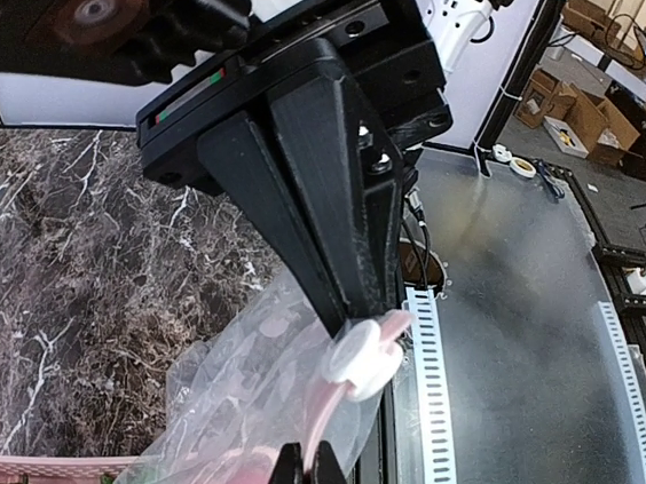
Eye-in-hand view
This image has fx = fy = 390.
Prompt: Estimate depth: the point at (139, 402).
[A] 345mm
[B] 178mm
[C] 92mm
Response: [A]

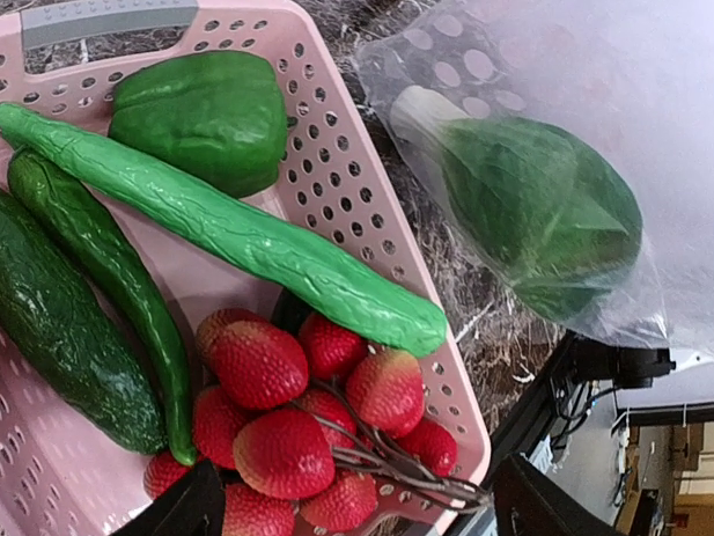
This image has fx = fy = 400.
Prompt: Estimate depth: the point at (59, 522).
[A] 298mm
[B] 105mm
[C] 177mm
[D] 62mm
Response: [B]

